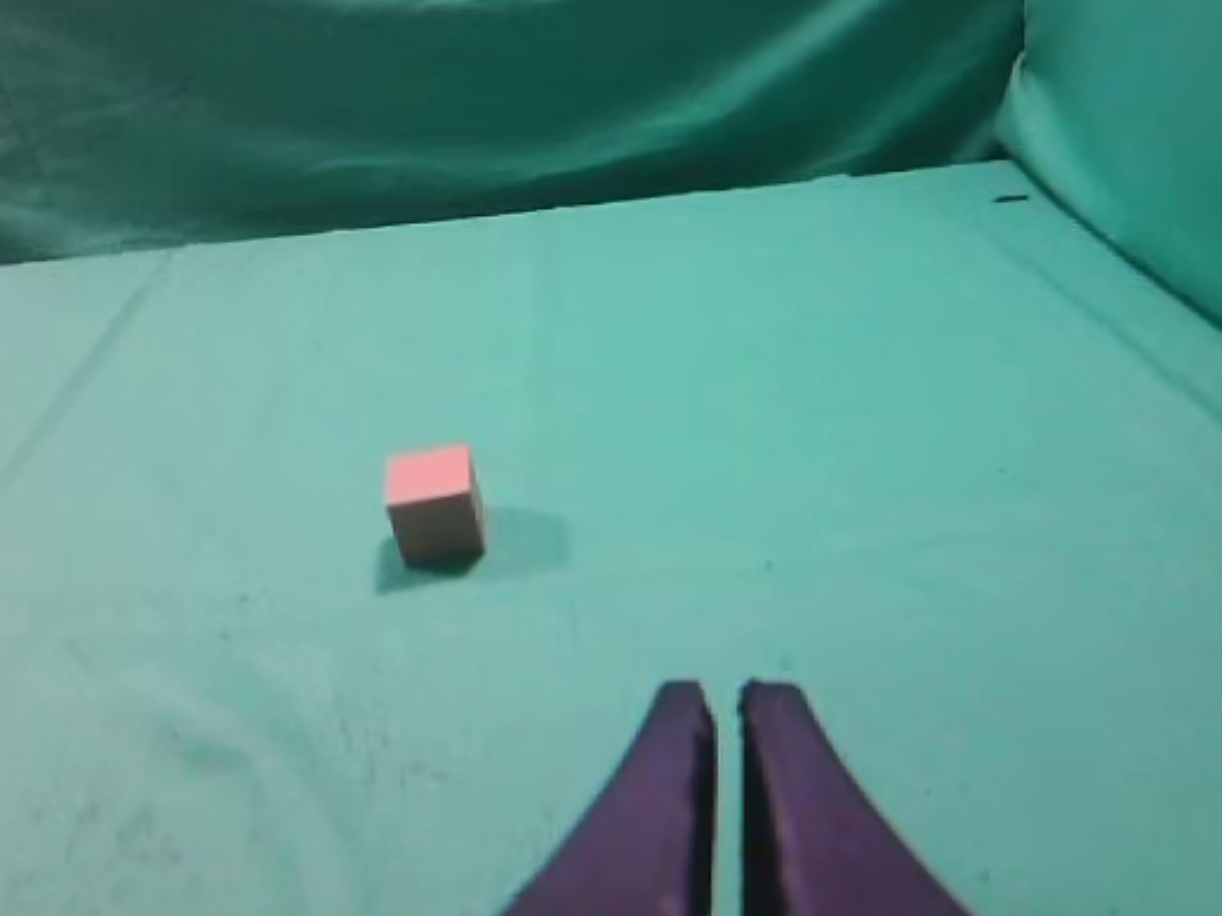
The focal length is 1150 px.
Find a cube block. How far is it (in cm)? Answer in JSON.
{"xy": [436, 505], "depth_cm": 38.7}
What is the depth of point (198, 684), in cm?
36.0
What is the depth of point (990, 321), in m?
0.507
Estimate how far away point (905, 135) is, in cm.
65.9
